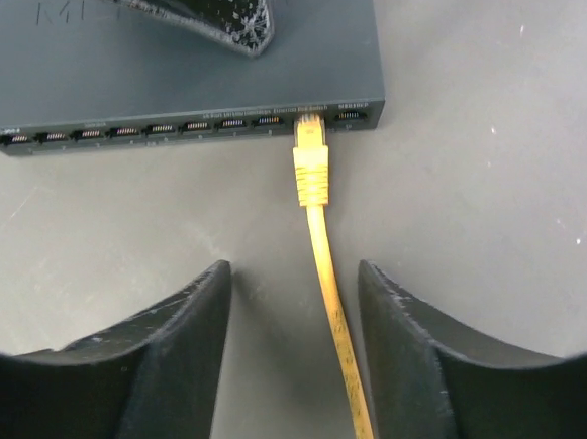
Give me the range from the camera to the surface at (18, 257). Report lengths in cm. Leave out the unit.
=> 16.3
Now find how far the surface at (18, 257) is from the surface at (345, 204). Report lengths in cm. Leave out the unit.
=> 13.5
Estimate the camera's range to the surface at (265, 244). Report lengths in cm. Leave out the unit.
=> 15.8
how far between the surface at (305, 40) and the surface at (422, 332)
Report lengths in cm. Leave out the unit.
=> 11.4
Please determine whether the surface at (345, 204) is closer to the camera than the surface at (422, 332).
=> No.
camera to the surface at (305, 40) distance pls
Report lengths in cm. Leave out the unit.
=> 14.8
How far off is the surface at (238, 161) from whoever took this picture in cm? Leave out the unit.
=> 16.7
